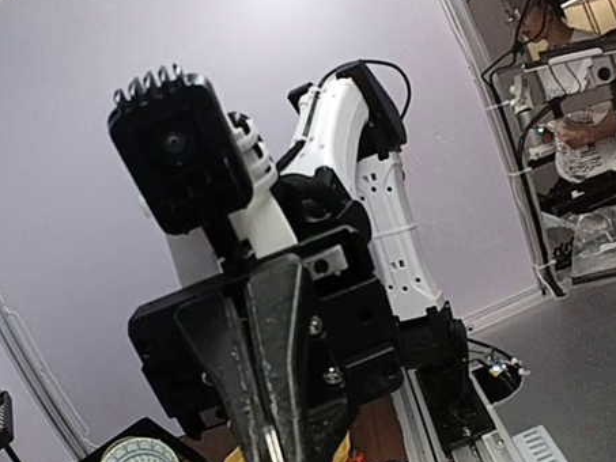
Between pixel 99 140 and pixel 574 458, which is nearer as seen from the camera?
pixel 574 458

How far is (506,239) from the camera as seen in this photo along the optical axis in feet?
2.436

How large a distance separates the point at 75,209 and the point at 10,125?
8.82 inches

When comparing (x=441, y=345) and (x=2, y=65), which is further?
(x=2, y=65)

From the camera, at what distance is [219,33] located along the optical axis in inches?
27.55

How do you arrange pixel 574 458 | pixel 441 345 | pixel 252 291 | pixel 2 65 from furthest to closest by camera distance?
pixel 2 65
pixel 441 345
pixel 574 458
pixel 252 291

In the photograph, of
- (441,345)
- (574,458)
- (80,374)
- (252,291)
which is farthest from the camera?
(80,374)

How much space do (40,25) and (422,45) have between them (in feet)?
2.257

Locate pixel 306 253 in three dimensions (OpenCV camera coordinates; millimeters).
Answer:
(-1, 9, 179)

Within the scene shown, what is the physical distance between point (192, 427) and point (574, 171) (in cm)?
145.6

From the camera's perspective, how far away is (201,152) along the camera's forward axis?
0.142 metres

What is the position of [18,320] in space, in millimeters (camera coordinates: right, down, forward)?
(-604, 177, 809)

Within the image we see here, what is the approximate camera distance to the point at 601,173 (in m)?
1.176

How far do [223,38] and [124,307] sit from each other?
51.1 centimetres

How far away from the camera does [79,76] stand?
2.360ft

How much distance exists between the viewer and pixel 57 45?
0.709m

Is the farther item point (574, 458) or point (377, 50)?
point (377, 50)

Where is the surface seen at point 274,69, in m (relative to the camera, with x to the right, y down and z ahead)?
(-0.053, -0.261, 0.708)

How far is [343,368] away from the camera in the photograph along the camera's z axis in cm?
16.6

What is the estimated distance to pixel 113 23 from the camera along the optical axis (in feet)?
2.296

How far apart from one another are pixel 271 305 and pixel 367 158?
1.307ft

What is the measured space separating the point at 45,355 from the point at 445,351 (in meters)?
0.791

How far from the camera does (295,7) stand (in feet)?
2.255
